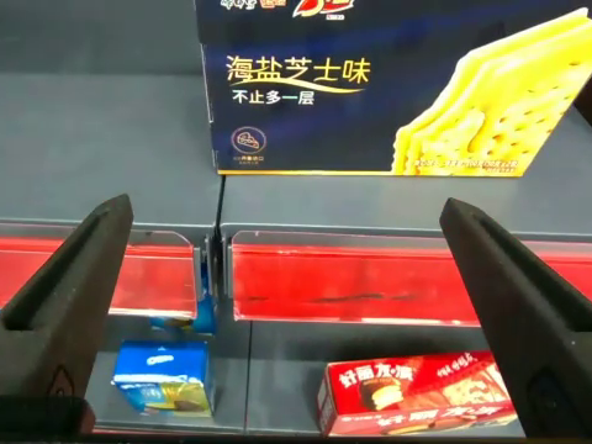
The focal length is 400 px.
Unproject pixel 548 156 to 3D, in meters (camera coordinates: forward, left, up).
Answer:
(0.241, -0.143, 0.038)

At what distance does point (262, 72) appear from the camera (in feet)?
0.56

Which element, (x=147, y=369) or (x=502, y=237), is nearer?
(x=502, y=237)

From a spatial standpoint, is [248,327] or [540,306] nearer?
[540,306]

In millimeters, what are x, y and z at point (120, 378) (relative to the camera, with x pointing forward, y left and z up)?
(423, 192, -170)

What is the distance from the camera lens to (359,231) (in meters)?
0.20

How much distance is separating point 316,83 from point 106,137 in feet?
0.44

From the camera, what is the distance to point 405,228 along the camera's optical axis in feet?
0.66

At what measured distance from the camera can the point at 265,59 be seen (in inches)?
6.61

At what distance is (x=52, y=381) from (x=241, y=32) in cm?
13.9

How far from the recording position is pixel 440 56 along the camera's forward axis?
171 millimetres

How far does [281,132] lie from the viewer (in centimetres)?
19.7

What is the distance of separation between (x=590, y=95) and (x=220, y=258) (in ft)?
0.80

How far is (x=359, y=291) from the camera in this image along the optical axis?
0.654ft

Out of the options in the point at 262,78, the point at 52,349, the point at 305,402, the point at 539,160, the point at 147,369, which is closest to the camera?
the point at 52,349

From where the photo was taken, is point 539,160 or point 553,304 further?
point 539,160

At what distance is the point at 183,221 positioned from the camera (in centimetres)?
19.6

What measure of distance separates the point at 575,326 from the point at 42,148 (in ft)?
0.83

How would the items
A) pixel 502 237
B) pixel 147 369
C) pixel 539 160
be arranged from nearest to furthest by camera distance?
pixel 502 237 < pixel 539 160 < pixel 147 369

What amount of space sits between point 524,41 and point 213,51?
4.94 inches

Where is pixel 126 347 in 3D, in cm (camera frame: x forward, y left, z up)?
(43.9, 19.2, -14.2)

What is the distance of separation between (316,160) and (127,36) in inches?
8.06

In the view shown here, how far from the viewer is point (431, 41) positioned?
0.17 meters
